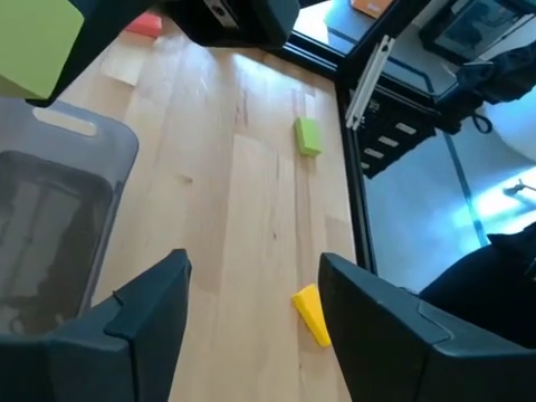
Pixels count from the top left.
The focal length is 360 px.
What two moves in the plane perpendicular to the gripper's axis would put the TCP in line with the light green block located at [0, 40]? left by 6.9 cm, then up by 6.4 cm
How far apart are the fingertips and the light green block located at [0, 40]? 9.5 cm
